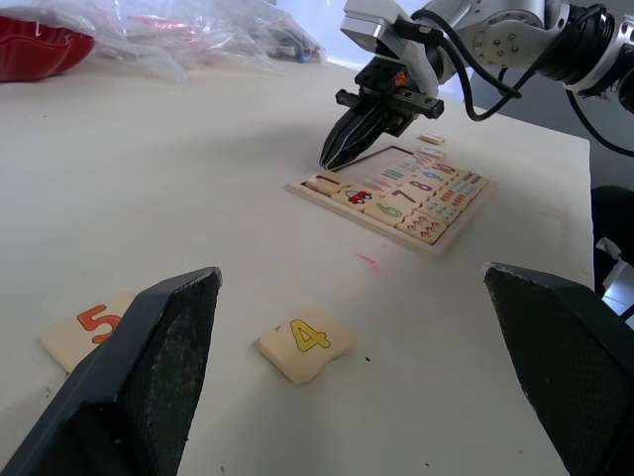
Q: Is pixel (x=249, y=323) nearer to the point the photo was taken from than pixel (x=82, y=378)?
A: No.
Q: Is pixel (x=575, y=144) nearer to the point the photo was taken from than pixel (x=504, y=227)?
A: No.
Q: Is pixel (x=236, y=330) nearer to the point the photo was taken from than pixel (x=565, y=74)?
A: Yes.
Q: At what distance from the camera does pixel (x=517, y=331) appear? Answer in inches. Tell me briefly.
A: 3.5 inches, roughly.
